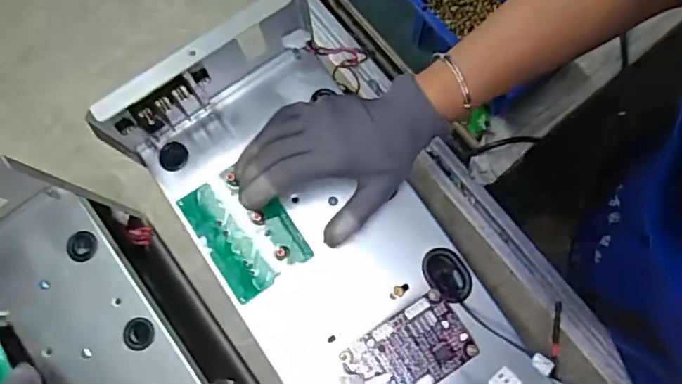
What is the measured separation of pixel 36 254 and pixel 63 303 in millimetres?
49

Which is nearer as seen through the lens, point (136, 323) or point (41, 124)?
point (136, 323)

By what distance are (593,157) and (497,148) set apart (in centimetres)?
34.5

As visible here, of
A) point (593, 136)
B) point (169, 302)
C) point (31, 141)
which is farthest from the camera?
point (593, 136)

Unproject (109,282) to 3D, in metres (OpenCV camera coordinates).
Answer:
(-0.194, 0.076, 0.456)

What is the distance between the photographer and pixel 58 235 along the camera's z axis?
460 mm

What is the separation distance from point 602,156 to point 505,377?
0.688 metres

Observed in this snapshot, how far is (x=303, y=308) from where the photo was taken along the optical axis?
451 mm

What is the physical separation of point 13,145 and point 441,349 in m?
0.567

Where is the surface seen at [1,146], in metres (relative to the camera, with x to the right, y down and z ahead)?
(-0.414, -0.055, 0.662)

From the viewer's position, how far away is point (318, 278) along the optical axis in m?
0.454

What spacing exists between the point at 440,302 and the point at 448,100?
0.520 ft

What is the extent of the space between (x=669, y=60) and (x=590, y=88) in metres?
0.227

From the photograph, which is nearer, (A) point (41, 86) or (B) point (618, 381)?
(B) point (618, 381)

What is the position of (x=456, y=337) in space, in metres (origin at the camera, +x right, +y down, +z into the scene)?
(0.089, 0.111, 0.417)

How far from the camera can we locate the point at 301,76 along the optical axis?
509 millimetres

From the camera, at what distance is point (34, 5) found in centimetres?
71.5

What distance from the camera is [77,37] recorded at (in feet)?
2.313

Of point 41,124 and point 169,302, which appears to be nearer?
point 169,302

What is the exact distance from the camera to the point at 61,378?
44.7cm

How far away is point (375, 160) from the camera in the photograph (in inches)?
16.50

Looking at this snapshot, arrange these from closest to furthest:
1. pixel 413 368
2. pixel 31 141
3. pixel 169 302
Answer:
1. pixel 413 368
2. pixel 169 302
3. pixel 31 141

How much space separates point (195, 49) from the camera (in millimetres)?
380
